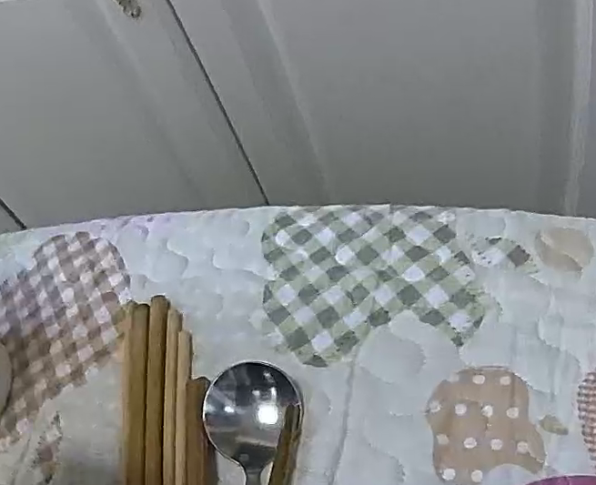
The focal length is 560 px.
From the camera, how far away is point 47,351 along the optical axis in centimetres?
28.8

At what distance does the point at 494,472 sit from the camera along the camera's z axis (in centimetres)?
18.4

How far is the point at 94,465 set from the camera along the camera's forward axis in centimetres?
23.1

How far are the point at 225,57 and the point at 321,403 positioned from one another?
1.438ft

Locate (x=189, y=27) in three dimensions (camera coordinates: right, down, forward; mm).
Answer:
(-104, -225, 539)

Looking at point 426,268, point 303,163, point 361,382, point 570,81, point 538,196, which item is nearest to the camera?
point 361,382

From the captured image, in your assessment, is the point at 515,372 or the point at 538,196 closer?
the point at 515,372

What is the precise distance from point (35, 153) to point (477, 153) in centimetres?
57.6

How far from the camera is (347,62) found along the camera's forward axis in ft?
1.767

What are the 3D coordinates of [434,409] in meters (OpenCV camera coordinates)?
(0.054, 0.063, 0.206)

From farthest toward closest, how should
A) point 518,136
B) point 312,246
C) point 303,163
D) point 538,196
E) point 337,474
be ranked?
point 303,163 > point 538,196 > point 518,136 > point 312,246 > point 337,474

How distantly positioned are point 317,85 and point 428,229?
348 millimetres

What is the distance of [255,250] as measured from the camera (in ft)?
0.935

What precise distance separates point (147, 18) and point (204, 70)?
0.086 meters

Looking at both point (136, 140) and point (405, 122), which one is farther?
point (136, 140)

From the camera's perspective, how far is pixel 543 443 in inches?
7.29

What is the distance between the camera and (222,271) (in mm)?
283

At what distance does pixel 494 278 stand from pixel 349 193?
0.462m

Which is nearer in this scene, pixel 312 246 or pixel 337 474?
pixel 337 474

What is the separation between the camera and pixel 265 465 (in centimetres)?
20.9

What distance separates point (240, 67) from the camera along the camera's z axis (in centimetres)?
57.2

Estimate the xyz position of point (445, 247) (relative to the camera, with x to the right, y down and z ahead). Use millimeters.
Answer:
(67, 0, 253)

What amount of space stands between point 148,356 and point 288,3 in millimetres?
375
